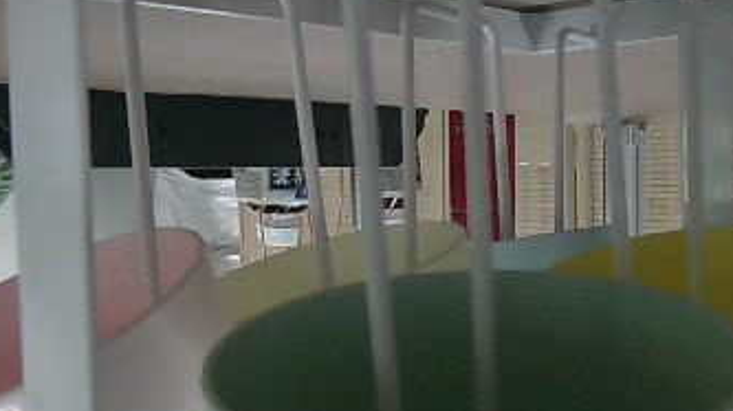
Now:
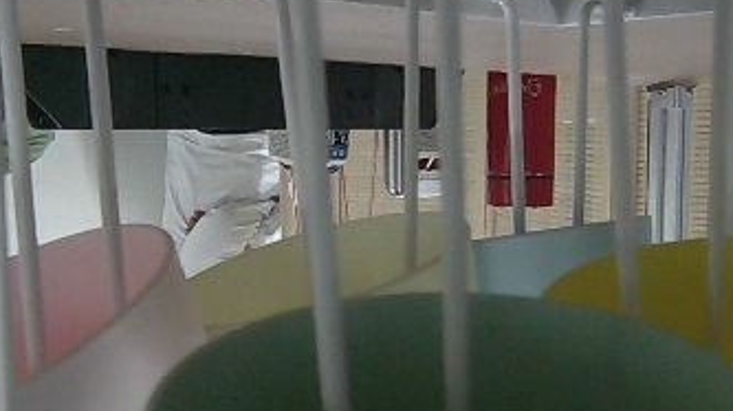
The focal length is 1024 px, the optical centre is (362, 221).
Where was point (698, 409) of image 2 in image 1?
[696, 358]
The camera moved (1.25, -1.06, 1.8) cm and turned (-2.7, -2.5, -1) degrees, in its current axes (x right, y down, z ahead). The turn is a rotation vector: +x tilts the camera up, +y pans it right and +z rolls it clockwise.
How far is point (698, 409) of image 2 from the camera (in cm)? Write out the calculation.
Match in image 1: (696, 358)
Lens distortion: small
Corrected for the turn = (696, 358) rotated by (2.7, 2.5, 1) degrees = (742, 317)
Disparity in y = 317 − 409 = -92 px
Pixels from centre = 317 − 221 = 96 px
Depth = (focal length × move down − pixels from centre × move ahead) / disparity = (1024 × (-1.06) − 96 × 1.8) / (-92) = (-1085.44 − 172.8) / (-92) = -1258.24 / (-92) = 13.7 cm
